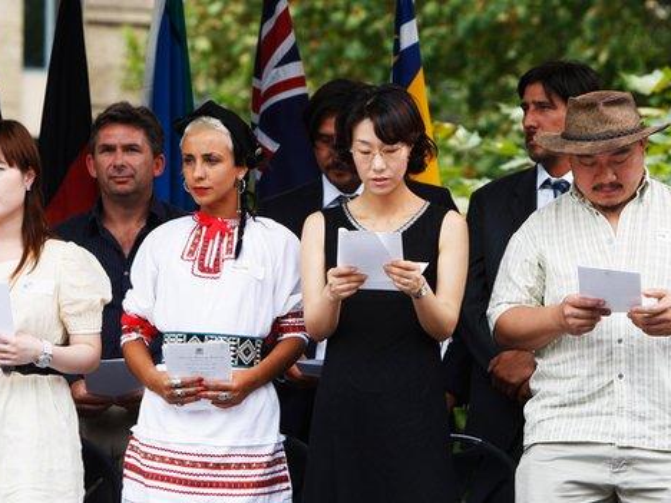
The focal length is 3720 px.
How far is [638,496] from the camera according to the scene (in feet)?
40.3

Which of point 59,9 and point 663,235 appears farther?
point 59,9

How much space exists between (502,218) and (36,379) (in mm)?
2757

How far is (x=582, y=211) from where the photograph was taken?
1274 centimetres

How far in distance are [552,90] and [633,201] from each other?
2.55 m

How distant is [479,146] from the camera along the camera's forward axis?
23.7 meters

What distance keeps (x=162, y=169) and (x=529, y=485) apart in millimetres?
4090

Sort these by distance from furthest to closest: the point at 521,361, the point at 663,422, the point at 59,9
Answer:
the point at 59,9, the point at 521,361, the point at 663,422

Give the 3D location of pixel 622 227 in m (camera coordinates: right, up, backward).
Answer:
(0.97, 0.08, -12.56)

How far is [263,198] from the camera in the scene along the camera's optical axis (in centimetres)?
1777

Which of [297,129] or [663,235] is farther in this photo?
[297,129]

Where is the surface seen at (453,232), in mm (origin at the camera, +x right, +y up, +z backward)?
(406, 64, -12779)

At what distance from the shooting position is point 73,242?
14406mm

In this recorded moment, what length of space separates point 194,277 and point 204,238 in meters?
0.27

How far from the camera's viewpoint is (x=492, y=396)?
589 inches

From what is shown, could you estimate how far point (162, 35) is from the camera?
18335mm

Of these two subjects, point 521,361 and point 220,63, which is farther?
point 220,63

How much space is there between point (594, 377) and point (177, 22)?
6474 mm

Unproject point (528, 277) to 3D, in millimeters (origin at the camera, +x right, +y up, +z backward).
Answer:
(661, -88, -12753)

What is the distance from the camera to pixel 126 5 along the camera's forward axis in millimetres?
38767

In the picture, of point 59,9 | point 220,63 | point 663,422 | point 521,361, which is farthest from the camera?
point 220,63

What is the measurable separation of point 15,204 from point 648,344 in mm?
2303

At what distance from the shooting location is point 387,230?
42.1ft
